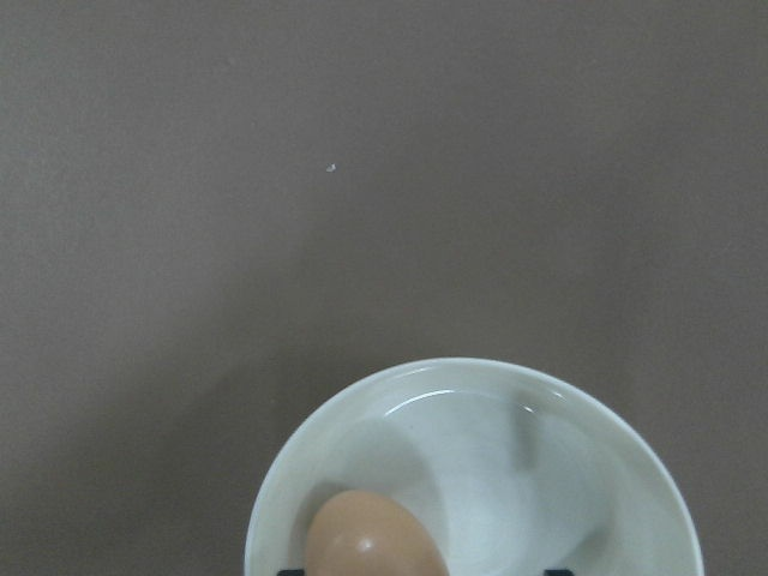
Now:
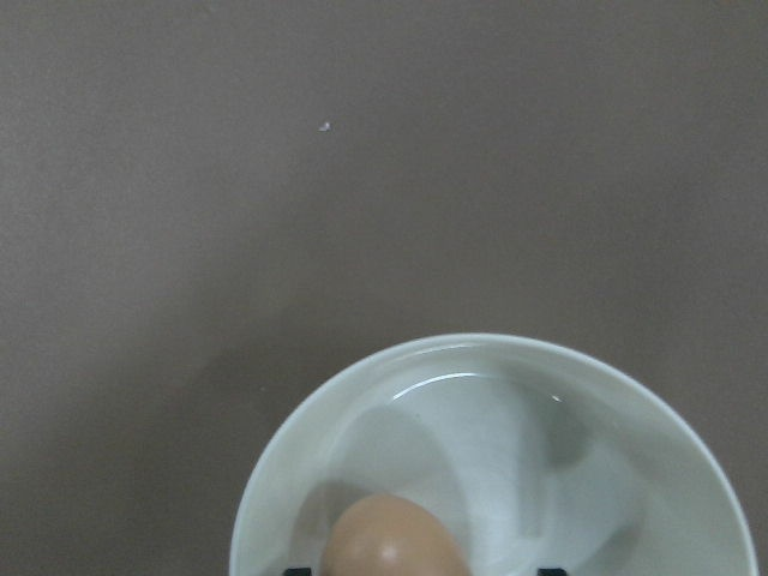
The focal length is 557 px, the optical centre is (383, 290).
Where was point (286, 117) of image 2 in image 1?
[296, 158]
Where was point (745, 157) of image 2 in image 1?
[701, 201]
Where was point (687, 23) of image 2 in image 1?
[650, 82]
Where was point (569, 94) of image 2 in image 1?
[547, 143]
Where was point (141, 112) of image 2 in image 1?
[166, 151]
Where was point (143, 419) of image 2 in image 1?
[163, 427]
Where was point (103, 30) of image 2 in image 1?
[133, 77]
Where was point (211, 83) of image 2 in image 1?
[230, 127]
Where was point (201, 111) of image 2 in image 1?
[220, 151]
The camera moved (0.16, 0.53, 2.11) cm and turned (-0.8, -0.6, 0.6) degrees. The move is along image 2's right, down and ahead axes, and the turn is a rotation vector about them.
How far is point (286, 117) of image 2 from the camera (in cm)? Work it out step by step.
Match in image 1: (296, 158)
Lens distortion: small
Without the rotation = (296, 158) rotated by (0.8, 0.6, -0.6) degrees = (300, 151)
Shift in y = 151 − 117 = 34 px
Pixels from centre = 151 − 290 = -139 px
Depth = (focal length × move down − pixels from centre × move ahead) ÷ shift = (557 × 0.53 − (-139) × 2.11) ÷ 34 = (295.21 − (-293.29)) ÷ 34 = 588.5 ÷ 34 = 17.3 cm
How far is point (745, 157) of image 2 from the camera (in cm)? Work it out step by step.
Match in image 1: (701, 201)
Lens distortion: small
Without the rotation = (701, 201) rotated by (0.8, 0.6, -0.6) degrees = (709, 189)
Shift in x = 709 − 745 = -36 px
Pixels from centre = 709 − 383 = 326 px
Depth = (focal length × move right − pixels from centre × move ahead) ÷ shift = (557 × 0.16 − 326 × 2.11) ÷ (-36) = (89.12 − 687.86) ÷ (-36) = -598.74 ÷ (-36) = 16.6 cm
